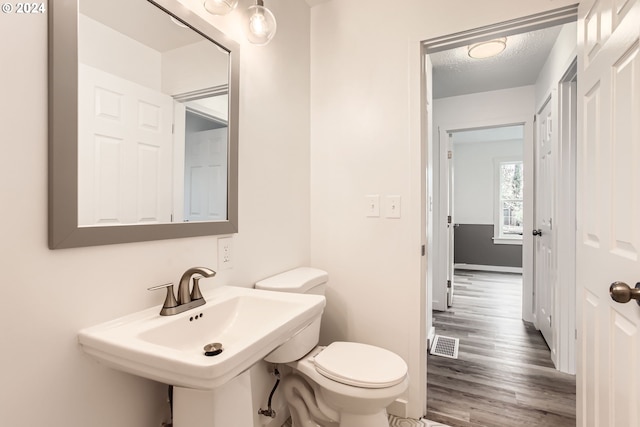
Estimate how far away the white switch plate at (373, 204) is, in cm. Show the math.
Edges: (372, 194), (372, 217)
Actual size ≈ 13.3 cm
Apparent size = 217 - 194 = 23 px
Focal length ≈ 310 px
Distance from the camera = focal length * actual size / apparent size = 310 * 13.3 / 23 = 179.3 cm
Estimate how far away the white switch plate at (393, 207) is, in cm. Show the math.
Edges: (392, 195), (392, 218)
Actual size ≈ 13.0 cm
Apparent size = 218 - 195 = 23 px
Distance from the camera = focal length * actual size / apparent size = 310 * 13.0 / 23 = 175.2 cm
